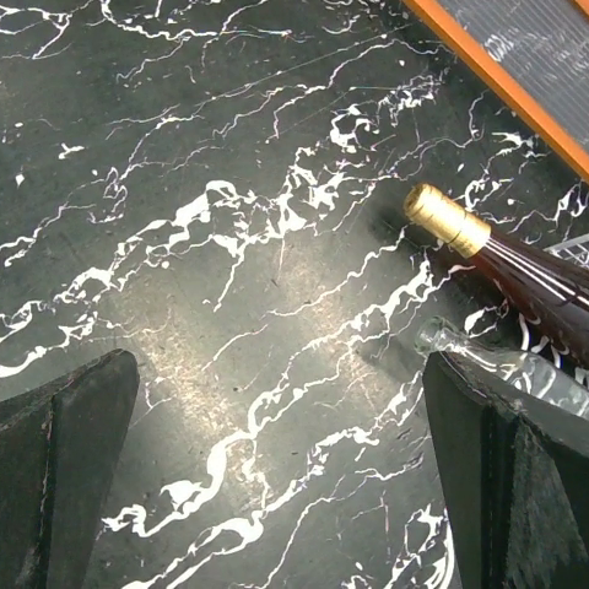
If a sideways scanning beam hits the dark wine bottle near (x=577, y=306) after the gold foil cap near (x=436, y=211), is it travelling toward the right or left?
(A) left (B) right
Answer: (B) right
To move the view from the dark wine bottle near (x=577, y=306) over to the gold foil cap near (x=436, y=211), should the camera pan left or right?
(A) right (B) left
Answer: (B) left
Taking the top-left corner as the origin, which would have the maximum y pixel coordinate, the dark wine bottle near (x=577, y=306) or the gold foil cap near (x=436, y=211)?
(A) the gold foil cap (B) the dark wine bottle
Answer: (B) the dark wine bottle
